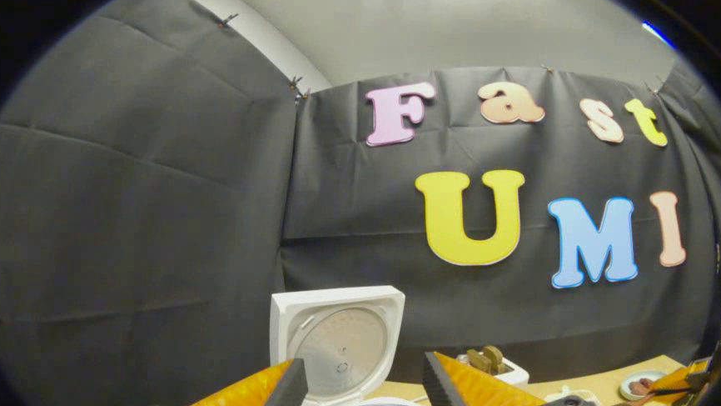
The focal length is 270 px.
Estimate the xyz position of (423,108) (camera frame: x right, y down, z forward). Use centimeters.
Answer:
(25.1, -44.3, 100.6)

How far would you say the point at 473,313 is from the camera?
0.677 m

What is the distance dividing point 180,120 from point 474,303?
1.089m

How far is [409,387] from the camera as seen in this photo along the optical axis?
65.7cm

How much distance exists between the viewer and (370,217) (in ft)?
2.939

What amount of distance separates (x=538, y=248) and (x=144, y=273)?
1.095 metres

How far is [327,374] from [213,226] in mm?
588

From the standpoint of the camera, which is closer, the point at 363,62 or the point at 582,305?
the point at 582,305

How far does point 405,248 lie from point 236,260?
545 mm

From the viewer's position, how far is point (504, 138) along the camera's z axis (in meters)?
0.824

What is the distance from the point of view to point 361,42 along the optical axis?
2.343 metres

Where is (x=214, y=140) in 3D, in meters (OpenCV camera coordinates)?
(-0.477, -0.253, 0.768)

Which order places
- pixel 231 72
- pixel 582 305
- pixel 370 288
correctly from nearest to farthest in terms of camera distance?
pixel 370 288 < pixel 582 305 < pixel 231 72

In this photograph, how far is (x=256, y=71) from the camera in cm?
101.4

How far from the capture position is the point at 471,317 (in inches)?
26.57

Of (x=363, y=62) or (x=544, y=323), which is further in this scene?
(x=363, y=62)

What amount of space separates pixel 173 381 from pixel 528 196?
1.216 metres

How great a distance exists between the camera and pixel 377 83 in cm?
117.4

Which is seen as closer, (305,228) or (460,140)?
(460,140)

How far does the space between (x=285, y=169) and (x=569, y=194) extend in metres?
1.106

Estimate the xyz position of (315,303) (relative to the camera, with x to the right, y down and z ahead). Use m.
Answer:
(-0.062, 0.154, 0.336)

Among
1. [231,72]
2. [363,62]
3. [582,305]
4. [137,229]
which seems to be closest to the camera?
[137,229]

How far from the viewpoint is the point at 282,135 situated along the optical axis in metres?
1.144
